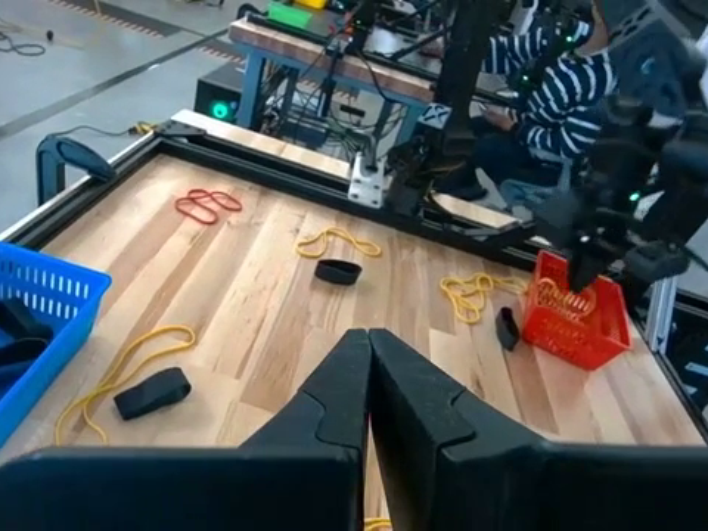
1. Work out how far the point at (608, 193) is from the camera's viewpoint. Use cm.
50.7 centimetres, roughly.
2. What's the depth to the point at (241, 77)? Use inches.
The depth is 87.9 inches.
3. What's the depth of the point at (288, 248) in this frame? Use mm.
The depth is 586 millimetres.
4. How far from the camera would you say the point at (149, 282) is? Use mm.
It's 464 millimetres away.
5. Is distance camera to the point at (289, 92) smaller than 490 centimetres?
yes
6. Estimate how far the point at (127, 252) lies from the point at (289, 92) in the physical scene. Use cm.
Looks like 229.9 centimetres.
